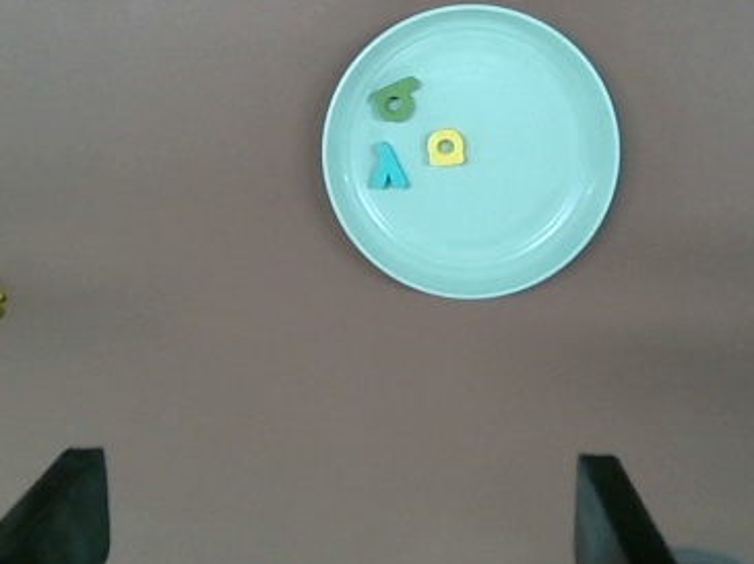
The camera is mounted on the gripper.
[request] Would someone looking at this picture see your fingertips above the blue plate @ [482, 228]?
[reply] no
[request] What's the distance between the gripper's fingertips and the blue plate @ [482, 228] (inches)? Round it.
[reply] around 16 inches
